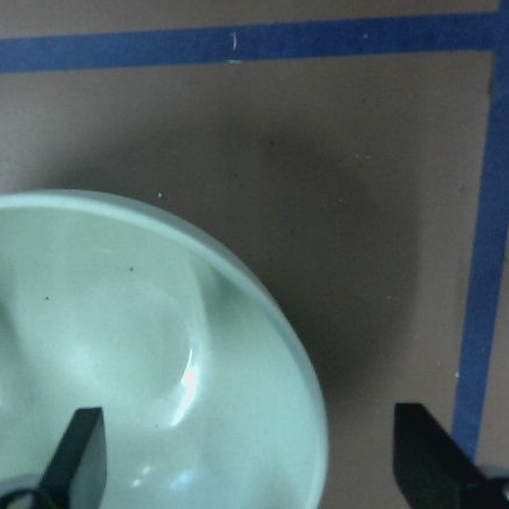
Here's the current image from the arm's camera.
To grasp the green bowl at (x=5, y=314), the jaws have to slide left.
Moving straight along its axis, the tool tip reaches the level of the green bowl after 3cm.
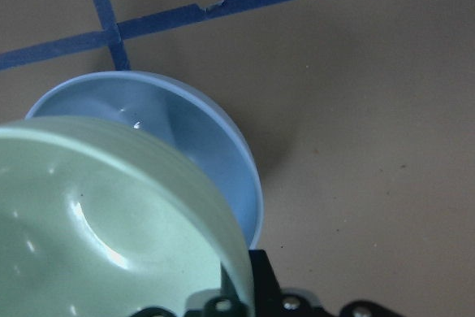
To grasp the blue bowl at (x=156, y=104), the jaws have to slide left.
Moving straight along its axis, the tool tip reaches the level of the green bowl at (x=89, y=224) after 3cm.
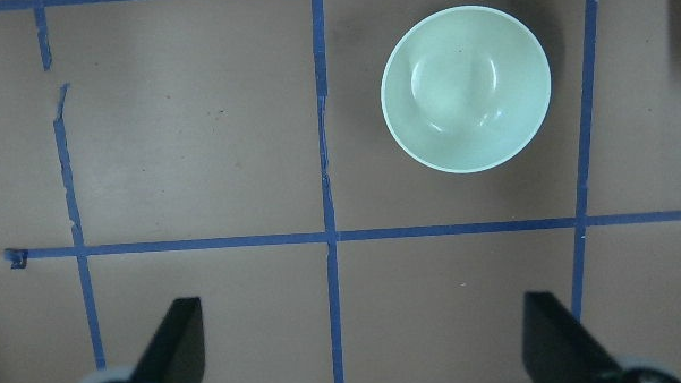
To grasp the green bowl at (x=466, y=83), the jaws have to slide right.
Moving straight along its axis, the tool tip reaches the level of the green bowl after 32cm.
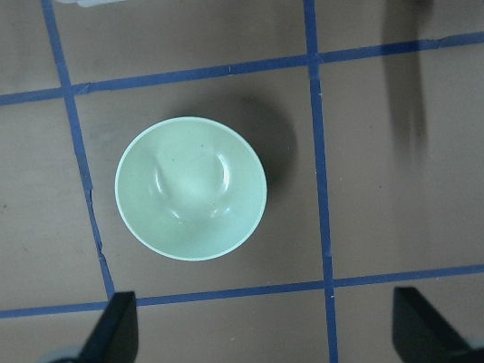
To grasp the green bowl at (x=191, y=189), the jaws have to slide left.
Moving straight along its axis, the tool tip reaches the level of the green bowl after 27cm.
